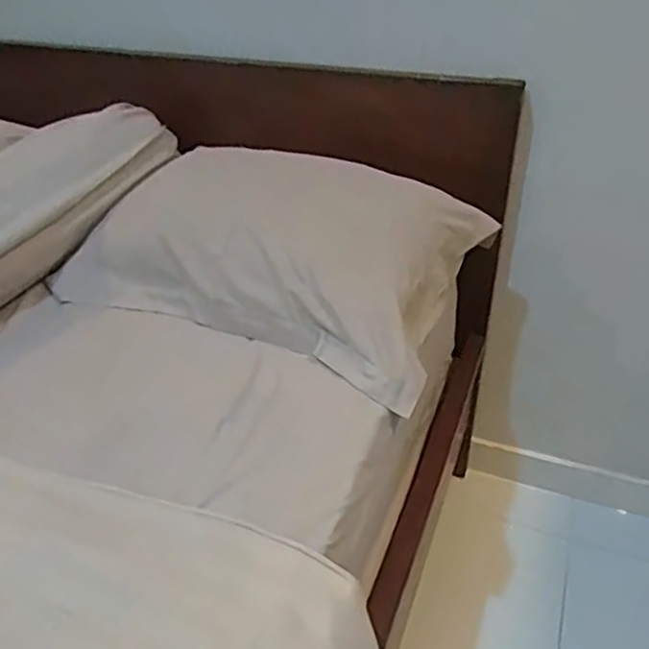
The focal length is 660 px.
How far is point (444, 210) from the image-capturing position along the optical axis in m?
1.098

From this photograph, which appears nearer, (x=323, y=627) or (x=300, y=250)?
(x=323, y=627)

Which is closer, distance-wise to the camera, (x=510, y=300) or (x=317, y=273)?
(x=317, y=273)

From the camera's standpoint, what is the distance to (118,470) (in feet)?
2.688

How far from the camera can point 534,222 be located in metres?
1.385

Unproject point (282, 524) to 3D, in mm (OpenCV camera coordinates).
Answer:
(-46, 223, 736)

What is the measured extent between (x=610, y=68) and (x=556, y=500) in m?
0.978

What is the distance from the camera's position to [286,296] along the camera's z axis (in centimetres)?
101.0

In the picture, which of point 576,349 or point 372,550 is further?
point 576,349

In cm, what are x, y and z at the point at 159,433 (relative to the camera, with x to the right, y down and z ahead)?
(-21.6, 14.3, 86.7)

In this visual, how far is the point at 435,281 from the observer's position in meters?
1.065

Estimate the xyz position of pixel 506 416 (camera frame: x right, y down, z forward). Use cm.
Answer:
(43.4, 21.9, 157.8)

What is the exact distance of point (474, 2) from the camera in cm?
119.0

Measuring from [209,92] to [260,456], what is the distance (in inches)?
36.89

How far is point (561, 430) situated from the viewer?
1.577 meters

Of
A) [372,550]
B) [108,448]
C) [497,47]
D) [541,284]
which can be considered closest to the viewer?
[108,448]

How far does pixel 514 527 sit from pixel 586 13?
113.3cm

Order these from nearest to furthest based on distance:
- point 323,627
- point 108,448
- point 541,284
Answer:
1. point 323,627
2. point 108,448
3. point 541,284

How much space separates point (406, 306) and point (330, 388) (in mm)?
174

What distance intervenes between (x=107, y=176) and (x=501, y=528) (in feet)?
3.864

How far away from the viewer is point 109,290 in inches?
43.32

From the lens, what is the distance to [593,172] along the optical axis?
4.388 feet

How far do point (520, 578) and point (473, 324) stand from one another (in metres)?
0.571
